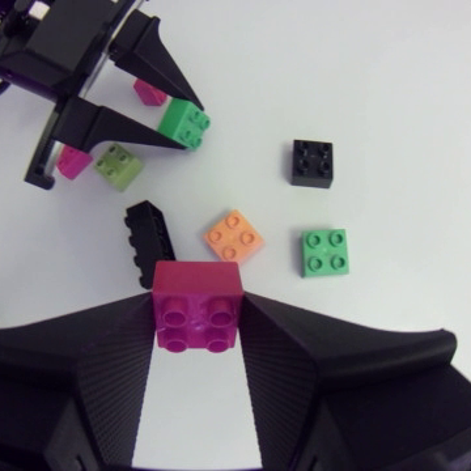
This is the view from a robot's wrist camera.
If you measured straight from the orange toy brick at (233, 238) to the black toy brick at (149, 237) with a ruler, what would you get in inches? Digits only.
2.3
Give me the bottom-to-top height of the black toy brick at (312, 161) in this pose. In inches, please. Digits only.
0.9
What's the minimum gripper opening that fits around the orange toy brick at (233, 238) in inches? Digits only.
1.3
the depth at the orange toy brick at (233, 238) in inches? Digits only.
8.1
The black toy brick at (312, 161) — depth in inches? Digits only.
8.2
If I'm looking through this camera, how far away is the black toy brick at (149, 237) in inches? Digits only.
8.2
